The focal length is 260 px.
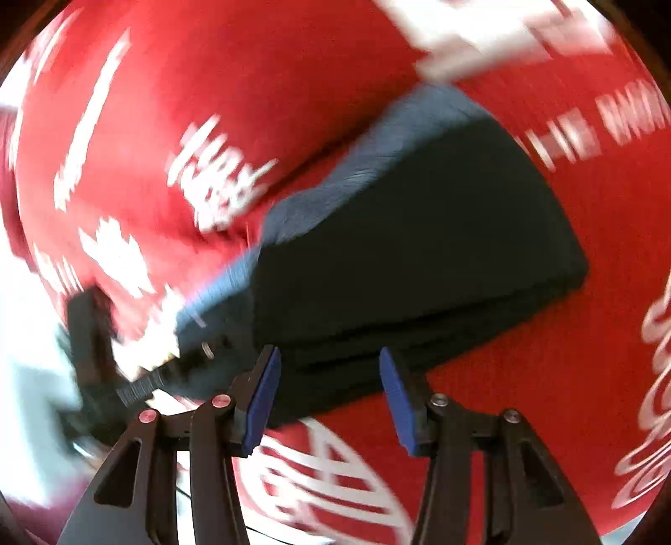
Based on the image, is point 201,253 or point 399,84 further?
point 201,253

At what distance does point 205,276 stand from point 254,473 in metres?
0.35

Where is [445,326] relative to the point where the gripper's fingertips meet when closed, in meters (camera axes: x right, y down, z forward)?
(0.067, -0.011, 0.014)

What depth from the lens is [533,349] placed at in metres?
0.12

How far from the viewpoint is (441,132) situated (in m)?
0.14

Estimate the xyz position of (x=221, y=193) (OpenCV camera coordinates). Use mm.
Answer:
(-144, -120, 302)

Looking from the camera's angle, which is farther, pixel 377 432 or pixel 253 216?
pixel 253 216

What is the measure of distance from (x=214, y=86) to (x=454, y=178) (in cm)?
23.6

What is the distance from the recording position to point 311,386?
0.20 meters

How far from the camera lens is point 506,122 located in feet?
0.45

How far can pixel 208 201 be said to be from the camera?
1.055 feet

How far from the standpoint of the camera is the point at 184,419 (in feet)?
0.22

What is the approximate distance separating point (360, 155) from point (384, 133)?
0.03 metres

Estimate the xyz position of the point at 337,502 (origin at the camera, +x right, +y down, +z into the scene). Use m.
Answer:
(0.006, 0.207, 0.182)

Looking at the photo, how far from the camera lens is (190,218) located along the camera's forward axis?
1.180 ft

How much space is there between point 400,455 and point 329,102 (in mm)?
302

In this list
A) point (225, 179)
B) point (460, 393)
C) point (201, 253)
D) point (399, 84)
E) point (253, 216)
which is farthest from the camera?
point (201, 253)

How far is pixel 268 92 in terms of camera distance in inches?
7.41

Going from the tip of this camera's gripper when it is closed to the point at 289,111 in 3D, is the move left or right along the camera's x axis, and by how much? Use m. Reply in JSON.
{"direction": "left", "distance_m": 0.041}

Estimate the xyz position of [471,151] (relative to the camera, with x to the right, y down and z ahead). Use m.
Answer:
(0.084, -0.080, 0.124)

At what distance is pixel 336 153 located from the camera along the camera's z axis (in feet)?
0.85

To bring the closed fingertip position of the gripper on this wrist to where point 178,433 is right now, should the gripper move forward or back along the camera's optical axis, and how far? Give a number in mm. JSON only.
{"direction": "back", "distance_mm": 67}

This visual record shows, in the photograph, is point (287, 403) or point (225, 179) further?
point (225, 179)

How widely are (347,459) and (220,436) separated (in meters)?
0.17

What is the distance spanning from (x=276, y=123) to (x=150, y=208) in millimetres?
266

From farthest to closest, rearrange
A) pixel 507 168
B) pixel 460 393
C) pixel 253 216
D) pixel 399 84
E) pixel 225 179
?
pixel 253 216 → pixel 225 179 → pixel 399 84 → pixel 460 393 → pixel 507 168

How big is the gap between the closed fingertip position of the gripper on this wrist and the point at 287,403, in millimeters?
121
